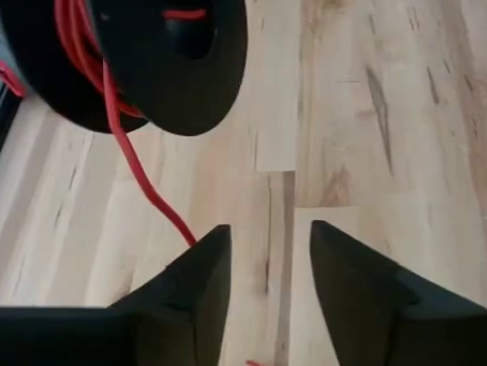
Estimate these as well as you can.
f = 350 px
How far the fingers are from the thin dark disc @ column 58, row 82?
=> Estimated at 7.6 centimeters.
